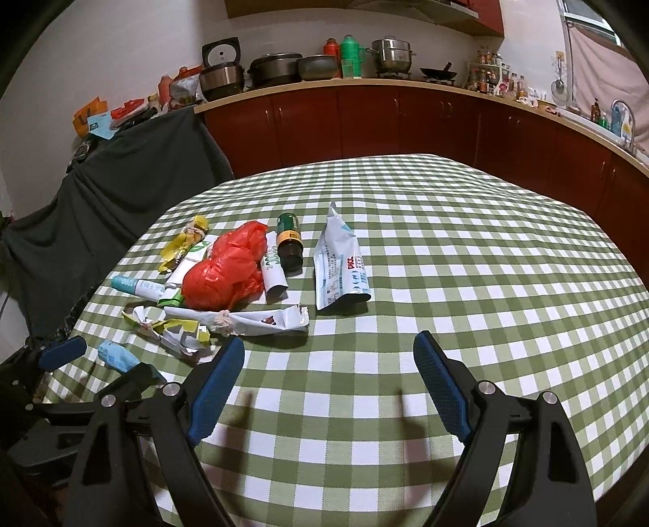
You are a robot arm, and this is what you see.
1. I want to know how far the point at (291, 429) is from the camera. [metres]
The camera is 0.118 m from the point at (291, 429).
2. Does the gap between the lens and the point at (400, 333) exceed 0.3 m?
Nope
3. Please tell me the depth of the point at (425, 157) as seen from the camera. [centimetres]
The camera is 49.0 cm from the point at (425, 157).
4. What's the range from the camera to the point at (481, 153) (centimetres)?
Approximately 141.7 cm.
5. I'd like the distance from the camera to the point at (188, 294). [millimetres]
Depth: 162 mm.
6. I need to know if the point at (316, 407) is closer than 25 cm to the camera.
Yep
